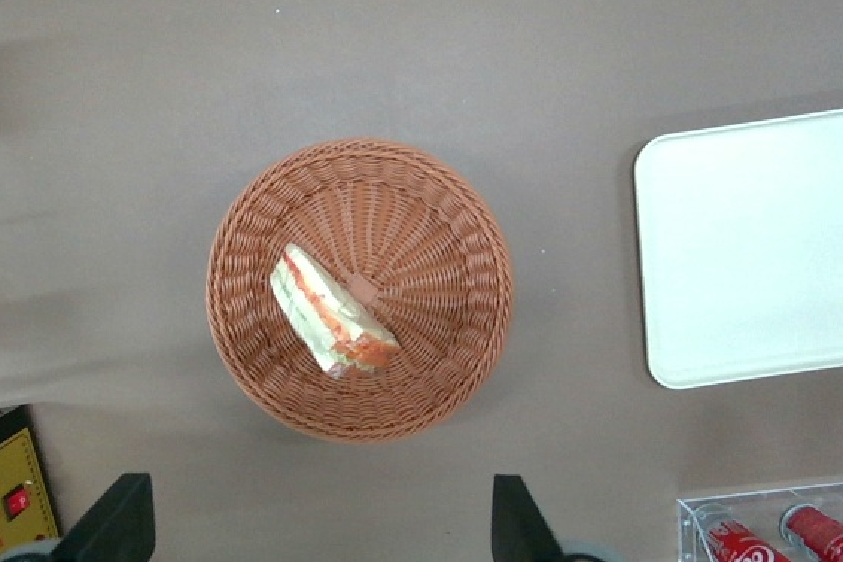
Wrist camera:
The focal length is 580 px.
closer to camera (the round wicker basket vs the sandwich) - the sandwich
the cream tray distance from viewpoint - 59.6 centimetres
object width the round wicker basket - 29.1 centimetres
